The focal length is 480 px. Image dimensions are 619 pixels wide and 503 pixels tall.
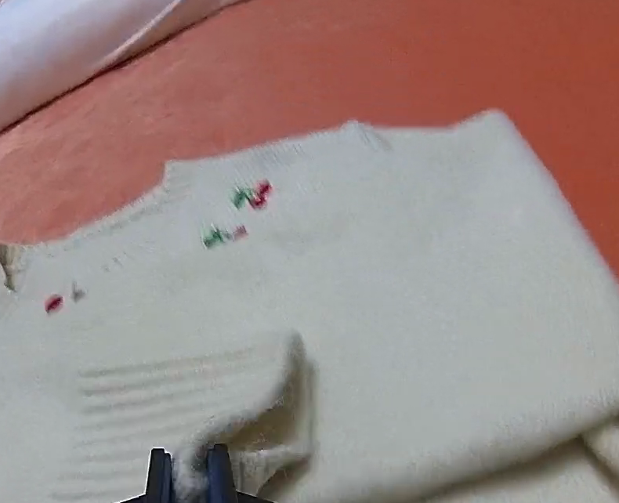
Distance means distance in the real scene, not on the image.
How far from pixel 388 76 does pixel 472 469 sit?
0.278m

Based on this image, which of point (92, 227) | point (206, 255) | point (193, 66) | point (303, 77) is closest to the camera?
point (206, 255)

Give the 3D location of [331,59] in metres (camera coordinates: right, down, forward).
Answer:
(0.025, -0.157, 0.377)

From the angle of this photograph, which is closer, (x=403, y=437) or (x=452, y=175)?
(x=403, y=437)

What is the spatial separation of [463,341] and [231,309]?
86mm

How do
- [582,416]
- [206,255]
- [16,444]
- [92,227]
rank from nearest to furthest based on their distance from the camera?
1. [582,416]
2. [16,444]
3. [206,255]
4. [92,227]

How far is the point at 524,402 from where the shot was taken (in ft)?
0.400

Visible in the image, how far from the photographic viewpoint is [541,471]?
114 millimetres

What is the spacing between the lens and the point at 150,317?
0.617 feet

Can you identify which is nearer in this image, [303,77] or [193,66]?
[303,77]

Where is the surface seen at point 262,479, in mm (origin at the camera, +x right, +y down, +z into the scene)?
(-11, 60, 118)

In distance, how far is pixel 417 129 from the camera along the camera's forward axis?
255 mm

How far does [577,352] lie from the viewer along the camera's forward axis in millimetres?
128

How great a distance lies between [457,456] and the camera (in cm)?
11.7

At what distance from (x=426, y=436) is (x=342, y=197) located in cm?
12.3

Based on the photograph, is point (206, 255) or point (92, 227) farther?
point (92, 227)

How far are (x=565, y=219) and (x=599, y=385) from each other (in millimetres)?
77

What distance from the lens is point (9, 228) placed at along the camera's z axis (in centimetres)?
31.6

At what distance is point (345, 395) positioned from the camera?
0.139 m

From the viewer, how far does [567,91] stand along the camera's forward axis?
10.53 inches

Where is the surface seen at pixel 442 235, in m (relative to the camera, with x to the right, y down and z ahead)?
(0.052, -0.008, 0.185)

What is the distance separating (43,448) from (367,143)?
205 mm

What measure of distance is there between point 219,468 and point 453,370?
74mm
